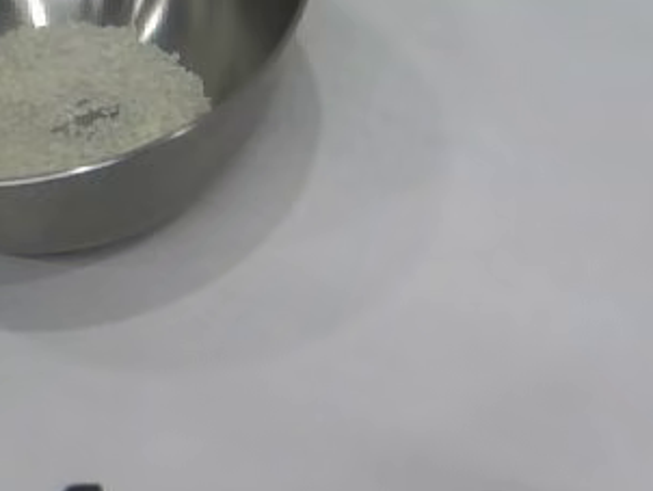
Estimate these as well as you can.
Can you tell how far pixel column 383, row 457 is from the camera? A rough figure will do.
About 11 in from the camera.
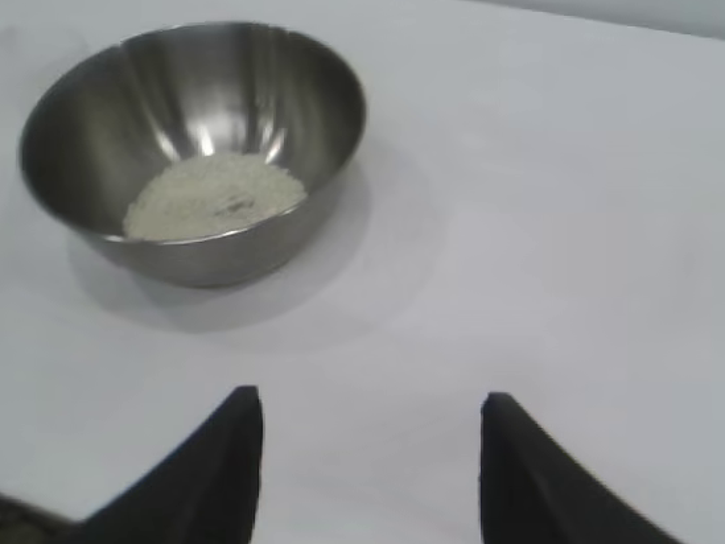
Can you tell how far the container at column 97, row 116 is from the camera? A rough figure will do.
About 13 in from the camera.
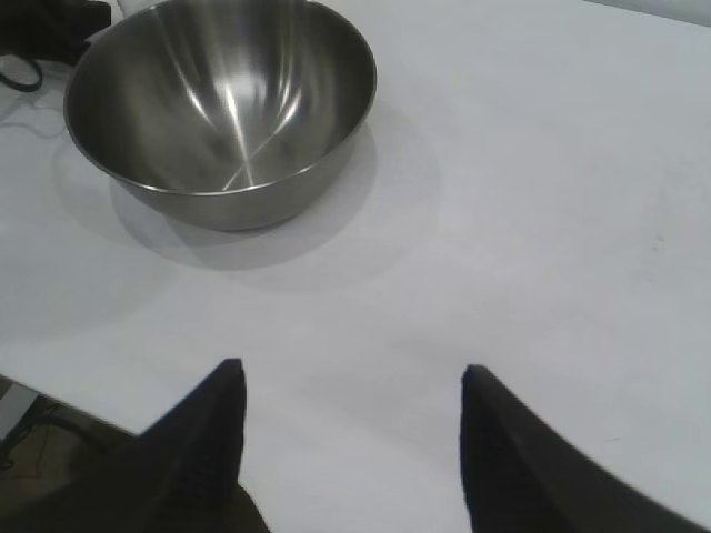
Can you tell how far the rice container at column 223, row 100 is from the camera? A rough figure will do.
About 15 in from the camera.
